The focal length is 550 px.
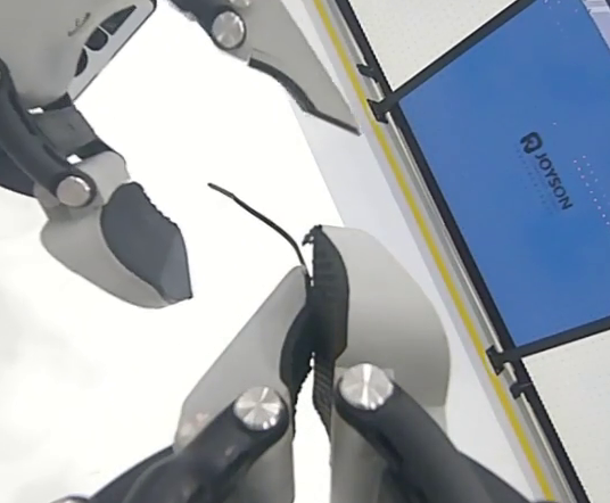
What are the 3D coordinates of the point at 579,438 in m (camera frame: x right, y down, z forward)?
(1.151, 0.770, 2.053)

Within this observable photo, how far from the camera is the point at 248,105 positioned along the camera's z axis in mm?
601

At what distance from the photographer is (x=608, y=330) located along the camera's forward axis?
6.532 feet

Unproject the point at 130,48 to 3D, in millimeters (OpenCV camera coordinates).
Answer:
(-157, -188, 493)

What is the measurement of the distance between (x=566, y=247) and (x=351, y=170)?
94.1 centimetres

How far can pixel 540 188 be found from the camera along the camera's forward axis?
217.2cm

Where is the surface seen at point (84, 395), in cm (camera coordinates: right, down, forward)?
(-13.2, 8.9, 31.9)

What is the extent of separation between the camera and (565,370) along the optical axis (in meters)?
2.092

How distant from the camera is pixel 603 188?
2.014m

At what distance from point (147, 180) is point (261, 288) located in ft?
0.454

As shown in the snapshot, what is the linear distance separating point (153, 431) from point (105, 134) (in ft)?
0.781

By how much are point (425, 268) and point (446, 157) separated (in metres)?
0.579

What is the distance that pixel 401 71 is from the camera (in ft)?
8.338

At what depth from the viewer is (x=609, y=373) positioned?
1.984m

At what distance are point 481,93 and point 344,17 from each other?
0.852m

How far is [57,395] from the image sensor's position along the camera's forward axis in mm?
308

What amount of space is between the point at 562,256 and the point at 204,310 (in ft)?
6.722

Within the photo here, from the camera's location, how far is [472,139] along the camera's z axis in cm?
235.7
